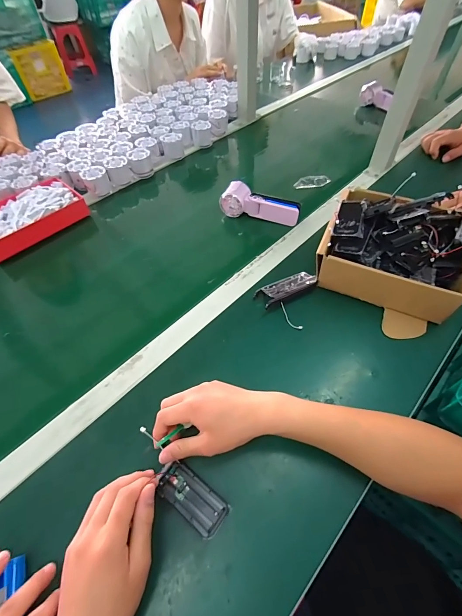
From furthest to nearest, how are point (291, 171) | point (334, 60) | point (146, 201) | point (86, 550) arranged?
point (334, 60)
point (291, 171)
point (146, 201)
point (86, 550)

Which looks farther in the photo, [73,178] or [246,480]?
[73,178]

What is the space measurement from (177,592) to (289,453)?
0.173m

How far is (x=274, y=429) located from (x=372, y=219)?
370 mm

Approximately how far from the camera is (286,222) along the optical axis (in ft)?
2.041

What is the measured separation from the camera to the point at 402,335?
45.6cm

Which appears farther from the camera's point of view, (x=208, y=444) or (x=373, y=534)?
(x=373, y=534)

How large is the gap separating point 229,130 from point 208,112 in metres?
0.077

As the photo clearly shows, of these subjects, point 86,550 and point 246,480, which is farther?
point 246,480

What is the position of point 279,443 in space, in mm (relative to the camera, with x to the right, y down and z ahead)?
(58, 163, 357)

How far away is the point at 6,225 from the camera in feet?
1.974

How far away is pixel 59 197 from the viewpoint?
63.1 centimetres

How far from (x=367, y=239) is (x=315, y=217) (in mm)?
187

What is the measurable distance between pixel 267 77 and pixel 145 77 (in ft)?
1.556

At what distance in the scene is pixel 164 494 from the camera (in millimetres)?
335

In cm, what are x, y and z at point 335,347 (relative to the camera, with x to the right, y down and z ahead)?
(15.8, 5.9, 44.9)

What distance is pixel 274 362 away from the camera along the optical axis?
0.444m

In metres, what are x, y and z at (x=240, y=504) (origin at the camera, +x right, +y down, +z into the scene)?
(0.010, 0.218, 0.329)

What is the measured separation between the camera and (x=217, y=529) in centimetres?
31.6

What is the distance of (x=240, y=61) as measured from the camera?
0.816 meters

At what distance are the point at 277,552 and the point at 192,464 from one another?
12.5 centimetres

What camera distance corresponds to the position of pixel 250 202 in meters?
0.614

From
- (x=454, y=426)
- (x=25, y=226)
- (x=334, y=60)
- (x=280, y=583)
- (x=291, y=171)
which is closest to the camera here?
(x=280, y=583)
